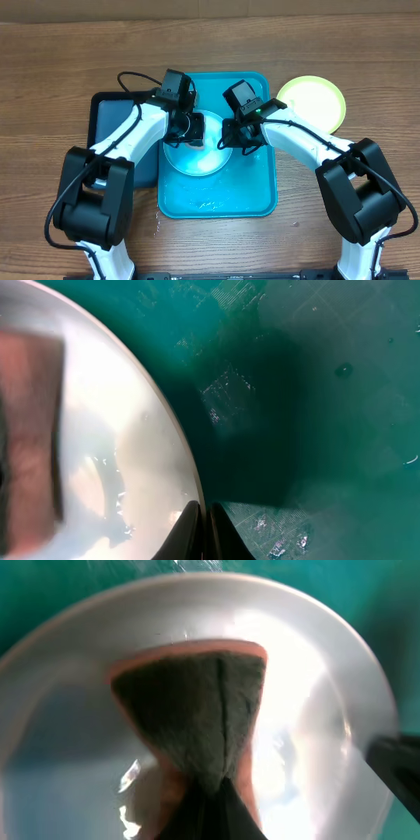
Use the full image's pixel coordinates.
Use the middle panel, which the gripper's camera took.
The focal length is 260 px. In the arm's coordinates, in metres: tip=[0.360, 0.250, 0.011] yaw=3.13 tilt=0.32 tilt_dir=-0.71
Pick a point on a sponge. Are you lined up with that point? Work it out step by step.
Sponge: at (7, 438)
Spot straight below the gripper: (210, 498)
Error right in the picture ≈ -0.078 m
Error up in the picture ≈ 0.025 m
Picture right, in the arm's axes = (cos(yaw), sin(yaw)) = (cos(3.13), sin(3.13)) = (-1.000, 0.012)
Picture up, in the arm's axes = (-sin(yaw), cos(yaw)) = (-0.012, -1.000)
Move = error right * picture right + error up * picture up = -0.078 * (-1.000, 0.012) + 0.025 * (-0.012, -1.000) = (0.078, -0.026) m
Target = tip + move = (0.360, 0.250) + (0.078, -0.026) = (0.438, 0.224) m
Length of the move = sqrt(0.078^2 + (-0.026)^2) = 0.082 m
Lined up (within 0.02 m)? 0.082 >= 0.02, so no
